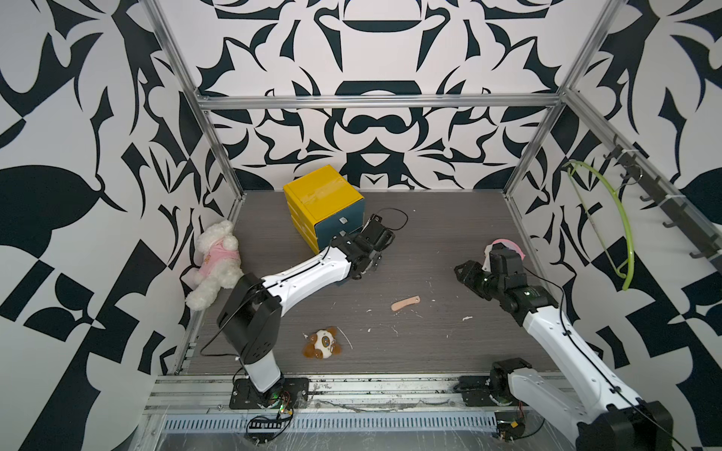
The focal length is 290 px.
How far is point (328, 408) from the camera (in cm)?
73.7
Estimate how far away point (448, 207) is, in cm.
121.1
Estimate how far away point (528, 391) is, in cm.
59.0
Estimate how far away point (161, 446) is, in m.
0.688
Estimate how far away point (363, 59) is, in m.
0.859
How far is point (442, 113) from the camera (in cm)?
99.9
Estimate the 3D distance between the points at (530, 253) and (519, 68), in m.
0.653
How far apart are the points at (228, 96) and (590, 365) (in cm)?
113.9
